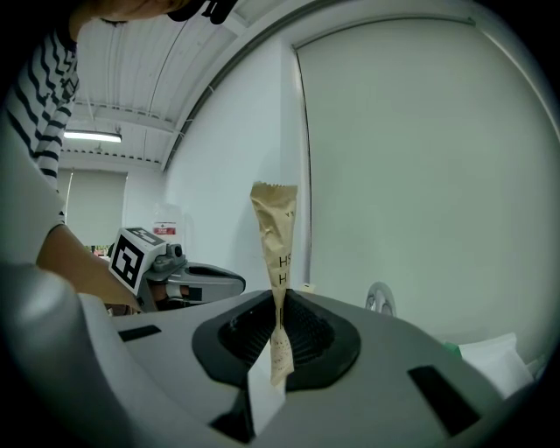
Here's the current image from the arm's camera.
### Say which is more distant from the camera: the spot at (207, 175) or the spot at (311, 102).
the spot at (207, 175)

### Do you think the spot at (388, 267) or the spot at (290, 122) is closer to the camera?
the spot at (388, 267)

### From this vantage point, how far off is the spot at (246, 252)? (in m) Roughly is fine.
0.49 m

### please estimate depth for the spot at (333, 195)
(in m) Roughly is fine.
0.45 m

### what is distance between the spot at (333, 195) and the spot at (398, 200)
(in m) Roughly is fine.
0.21 m

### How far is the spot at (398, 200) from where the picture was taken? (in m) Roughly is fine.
0.32 m

